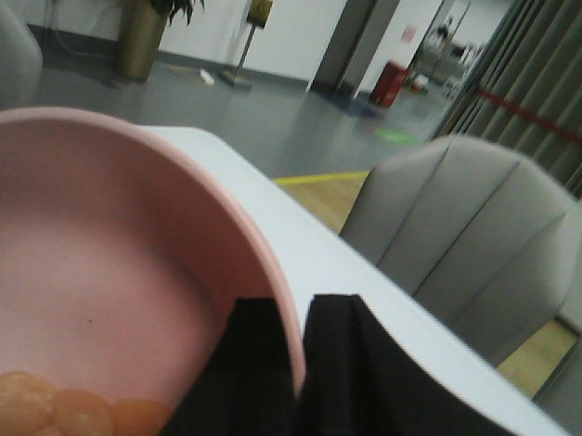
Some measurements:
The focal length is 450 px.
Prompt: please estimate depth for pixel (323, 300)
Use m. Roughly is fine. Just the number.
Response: 0.11

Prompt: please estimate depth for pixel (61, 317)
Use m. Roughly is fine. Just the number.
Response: 0.16

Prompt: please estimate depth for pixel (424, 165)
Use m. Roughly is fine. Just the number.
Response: 0.96

